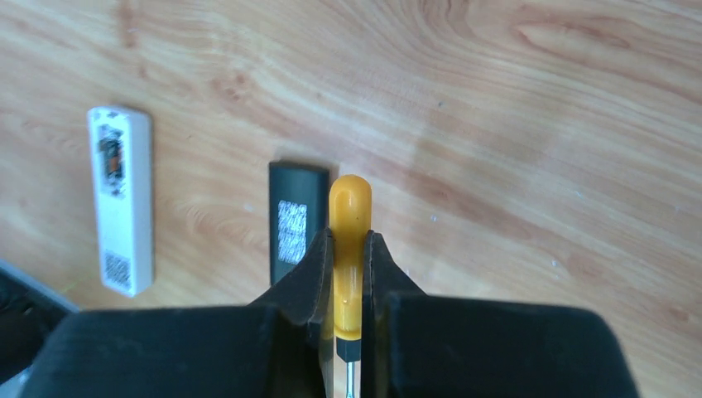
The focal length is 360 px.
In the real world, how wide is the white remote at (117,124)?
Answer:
1.6 inches.
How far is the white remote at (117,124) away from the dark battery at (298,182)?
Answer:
5.3 inches.
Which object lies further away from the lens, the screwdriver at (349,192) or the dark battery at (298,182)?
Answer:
The dark battery.
